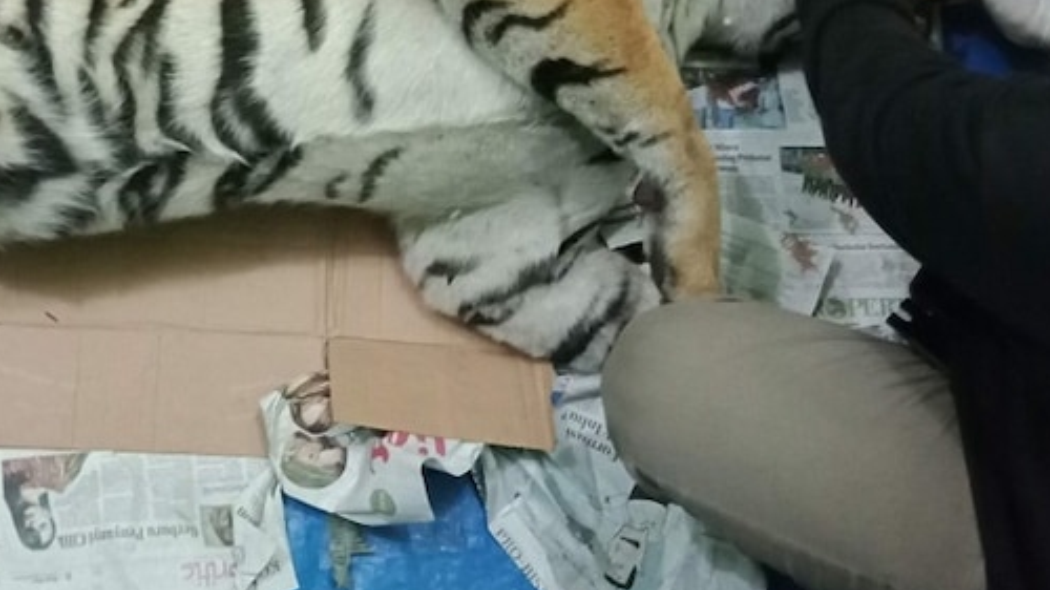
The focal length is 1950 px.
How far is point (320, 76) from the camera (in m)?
1.576
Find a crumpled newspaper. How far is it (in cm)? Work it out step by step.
Pixel: (353, 458)
Endpoints: (263, 425), (463, 473)
Size in pixels = √((463 - 263)² + (473 - 425)²) = 206 px
True size ≈ 18.2 cm
Depth = focal length × true size / size in pixels = 1950 × 18.2 / 206 = 172.3 cm
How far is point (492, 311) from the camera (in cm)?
173.4
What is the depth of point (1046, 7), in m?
1.798
